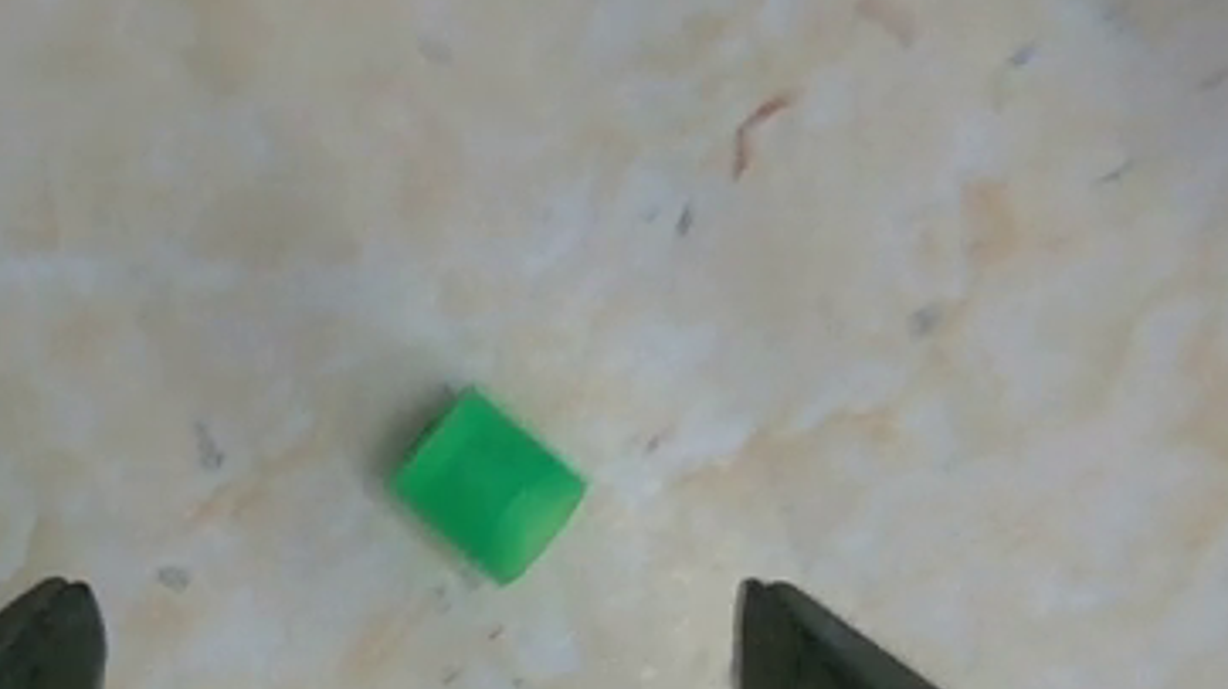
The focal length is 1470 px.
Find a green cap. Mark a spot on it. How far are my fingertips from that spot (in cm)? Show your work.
Where the fingertips would meet: at (414, 619), depth ≈ 14.9 cm
Green cap: at (483, 480), depth ≈ 27.7 cm
Forward = object depth − fingertip depth = 27.7 − 14.9 = 12.8 cm
Right of the fingertips ≈ 1.3 cm
Down from the fingertips ≈ -0.9 cm
Straight-line distance = √(forward² + right² + down²) = √(12.8² + 1.3² + (-0.9)²) = 12.9 cm
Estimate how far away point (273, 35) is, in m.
0.29
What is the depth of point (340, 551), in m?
0.28
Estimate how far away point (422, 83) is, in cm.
29.2
